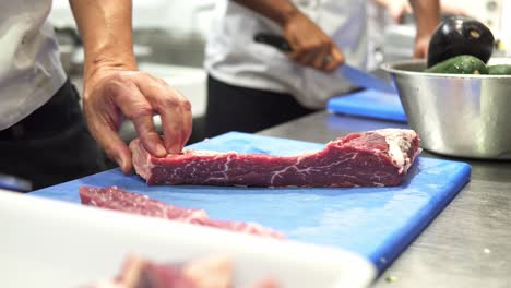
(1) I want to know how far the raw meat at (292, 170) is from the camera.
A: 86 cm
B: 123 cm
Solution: B
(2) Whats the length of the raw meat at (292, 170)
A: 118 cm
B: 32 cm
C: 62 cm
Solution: B
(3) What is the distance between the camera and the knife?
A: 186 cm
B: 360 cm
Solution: A
